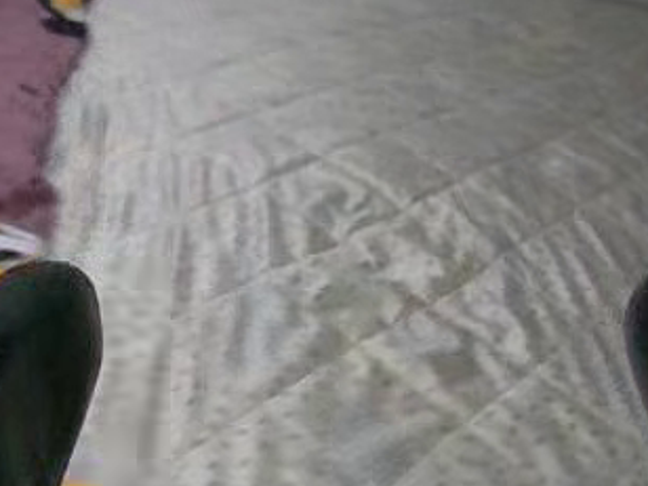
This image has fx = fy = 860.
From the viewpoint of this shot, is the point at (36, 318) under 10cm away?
Yes
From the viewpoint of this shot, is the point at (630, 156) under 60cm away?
No
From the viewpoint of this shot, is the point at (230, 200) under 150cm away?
Yes
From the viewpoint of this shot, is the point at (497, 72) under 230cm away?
Yes
